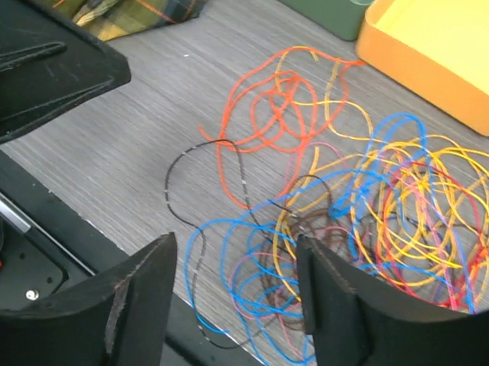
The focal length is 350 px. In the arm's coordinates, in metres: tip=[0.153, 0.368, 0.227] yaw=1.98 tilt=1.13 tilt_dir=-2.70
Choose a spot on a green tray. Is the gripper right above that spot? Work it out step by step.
Green tray: pixel (337, 9)
Where the gripper would land: (255, 274)
Gap right in the image ≈ 0.089 m
Gap up in the image ≈ 0.273 m
Image right, in the arm's axes = (cos(yaw), sin(yaw)) = (cos(1.98), sin(1.98)) = (-0.398, 0.917)
Image up, in the arm's axes = (-sin(yaw), cos(yaw)) = (-0.917, -0.398)
Move = gap right · image right + gap up · image up = 0.089 · (-0.398, 0.917) + 0.273 · (-0.917, -0.398) = (-0.286, -0.027) m
Goal = tip + move = (0.153, 0.368) + (-0.286, -0.027) = (-0.133, 0.341) m
Length of the move = √((-0.286)² + (-0.027)²) = 0.287 m
Lined up (within 0.02 m)? 0.287 ≥ 0.02, so no
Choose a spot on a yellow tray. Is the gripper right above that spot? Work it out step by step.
Yellow tray: pixel (455, 45)
Where the gripper would land: (255, 274)
Gap right in the image ≈ 0.226 m
Gap up in the image ≈ 0.252 m
Image right, in the arm's axes = (cos(yaw), sin(yaw)) = (cos(1.98), sin(1.98)) = (-0.398, 0.917)
Image up, in the arm's axes = (-sin(yaw), cos(yaw)) = (-0.917, -0.398)
Move = gap right · image right + gap up · image up = 0.226 · (-0.398, 0.917) + 0.252 · (-0.917, -0.398) = (-0.321, 0.107) m
Goal = tip + move = (0.153, 0.368) + (-0.321, 0.107) = (-0.168, 0.475) m
Length of the move = √((-0.321)² + 0.107²) = 0.338 m
Lined up (within 0.02 m)? 0.338 ≥ 0.02, so no
